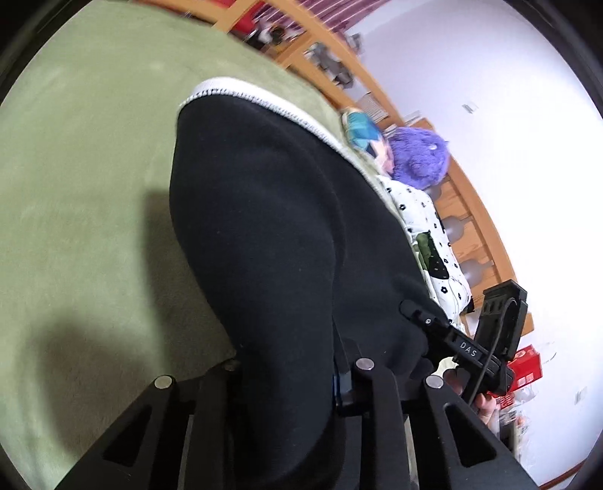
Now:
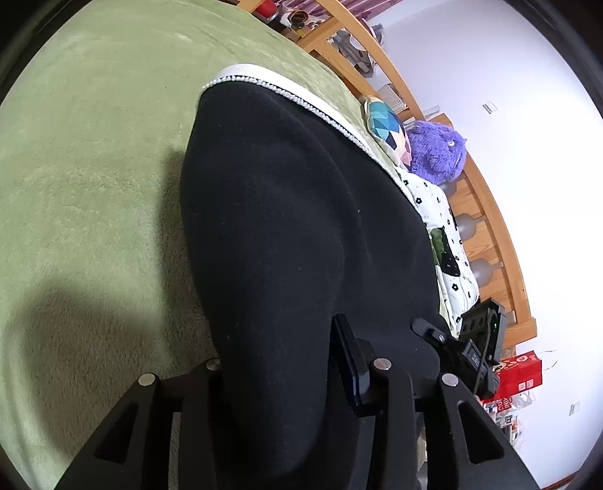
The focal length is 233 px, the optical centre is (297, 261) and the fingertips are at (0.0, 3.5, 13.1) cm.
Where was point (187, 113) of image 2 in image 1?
[160, 145]
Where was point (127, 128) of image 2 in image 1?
[105, 162]
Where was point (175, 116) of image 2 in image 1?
[148, 149]
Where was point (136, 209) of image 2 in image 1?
[116, 239]
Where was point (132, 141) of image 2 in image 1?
[109, 175]
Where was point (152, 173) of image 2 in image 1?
[127, 206]
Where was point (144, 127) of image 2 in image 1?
[121, 160]
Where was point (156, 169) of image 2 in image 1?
[131, 203]
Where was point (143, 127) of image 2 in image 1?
[120, 161]
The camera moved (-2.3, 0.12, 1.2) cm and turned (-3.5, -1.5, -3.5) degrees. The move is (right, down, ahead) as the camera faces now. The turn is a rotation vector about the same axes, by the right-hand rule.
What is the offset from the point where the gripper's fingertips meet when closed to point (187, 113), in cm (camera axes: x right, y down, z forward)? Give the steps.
Match in image 1: (160, 145)
Lens distortion: too large to triangulate
Depth by eye: about 16.4 cm
Right of the camera: about -10.1 cm
Down from the camera: about -13.6 cm
Offset = (right, down, depth) - fingertips = (-10.1, -13.6, 16.4) - (0.0, 3.5, 13.1) = (-10.1, -17.1, 3.3) cm
Between the fingers? no
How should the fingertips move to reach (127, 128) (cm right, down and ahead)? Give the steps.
Match in image 1: (105, 162)
Lens distortion: too large to triangulate
Depth by eye: about 11.7 cm
Right of the camera: about -12.7 cm
Down from the camera: about -10.0 cm
Offset = (right, down, depth) - fingertips = (-12.7, -10.0, 11.7) - (0.0, 3.5, 13.1) = (-12.7, -13.5, -1.4) cm
Between the fingers? no
